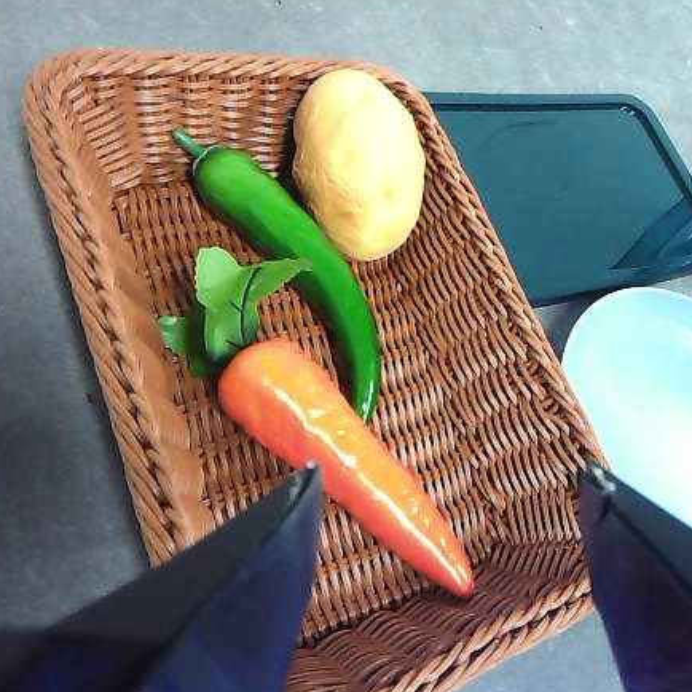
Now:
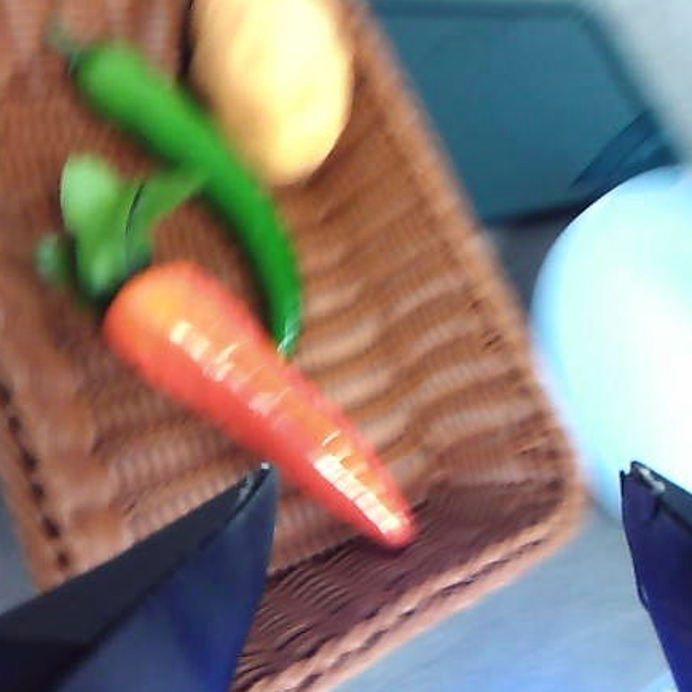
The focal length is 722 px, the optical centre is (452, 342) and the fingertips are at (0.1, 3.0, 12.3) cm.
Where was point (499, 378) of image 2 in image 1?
[559, 440]
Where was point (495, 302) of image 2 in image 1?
[551, 370]
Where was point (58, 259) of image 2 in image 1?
[179, 331]
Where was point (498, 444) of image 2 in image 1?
[556, 502]
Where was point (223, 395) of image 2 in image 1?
[314, 450]
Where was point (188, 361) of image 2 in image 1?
[287, 419]
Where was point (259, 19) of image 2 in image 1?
[354, 122]
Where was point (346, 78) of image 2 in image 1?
[423, 174]
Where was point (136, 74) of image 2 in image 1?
[249, 169]
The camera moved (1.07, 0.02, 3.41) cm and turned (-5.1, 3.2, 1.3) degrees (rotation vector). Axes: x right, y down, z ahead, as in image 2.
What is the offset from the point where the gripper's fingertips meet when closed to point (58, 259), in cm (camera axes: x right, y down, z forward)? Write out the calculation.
Same point in image 1: (179, 331)
Lens distortion: small
Without the rotation = (179, 331) rotated by (5.1, -3.2, -1.3) degrees = (129, 272)
Parallax in x = 129 - 58 = 71 px
Pixels from centre = 129 - 452 = -323 px
Depth = (focal length * move right - pixels from centre * move ahead) / parallax = (722 * 1.07 - (-323) * 3.41) / 71 = (772.54 - (-1101.43)) / 71 = 1873.97 / 71 = 26.4 cm
Right of the camera ≈ -14.3 cm
Down from the camera ≈ -3.0 cm
From the fingertips = (right, down, depth) - fingertips = (-14.3, -3.0, 26.4) - (0.1, 3.0, 12.3) = (-14.4, -6.0, 14.1) cm
Would closing now pinch that exact spot? no
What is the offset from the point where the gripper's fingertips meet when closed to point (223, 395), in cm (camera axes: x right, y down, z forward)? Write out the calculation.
Same point in image 1: (314, 450)
Lens distortion: small
Without the rotation = (314, 450) rotated by (5.1, -3.2, -1.3) degrees = (275, 389)
Parallax in x = 275 - 223 = 52 px
Pixels from centre = 275 - 452 = -177 px
Depth = (focal length * move right - pixels from centre * move ahead) / parallax = (722 * 1.07 - (-177) * 3.41) / 52 = (772.54 - (-603.57)) / 52 = 1376.11 / 52 = 26.5 cm
Right of the camera = (x - centre x) * depth / focal length = (223 - 452) * 26.5 / 722 = -8.4 cm
Down from the camera = (y - centre y) * depth / focal length = (395 - 342) * 26.5 / 722 = 1.9 cm
From the fingertips = (right, down, depth) - fingertips = (-8.4, 1.9, 26.5) - (0.1, 3.0, 12.3) = (-8.5, -1.1, 14.2) cm
Would closing now pinch that exact spot? no
